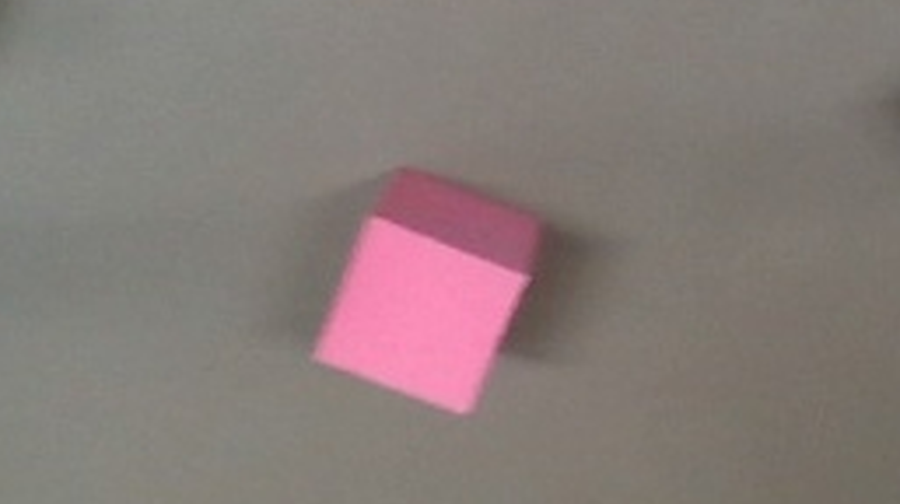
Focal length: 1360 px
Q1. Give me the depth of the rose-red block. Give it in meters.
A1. 0.482 meters

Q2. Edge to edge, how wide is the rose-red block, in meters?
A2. 0.062 meters

